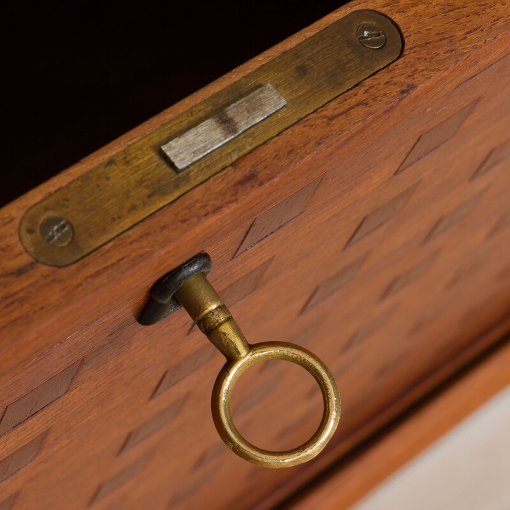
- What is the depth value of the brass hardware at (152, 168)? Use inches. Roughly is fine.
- 7 inches
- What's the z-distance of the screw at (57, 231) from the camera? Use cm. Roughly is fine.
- 16 centimeters
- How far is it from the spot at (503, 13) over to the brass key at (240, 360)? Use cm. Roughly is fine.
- 8 centimeters
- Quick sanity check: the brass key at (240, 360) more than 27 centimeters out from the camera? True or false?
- false
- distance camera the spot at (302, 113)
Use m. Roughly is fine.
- 0.18 meters
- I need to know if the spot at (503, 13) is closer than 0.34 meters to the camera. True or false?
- true
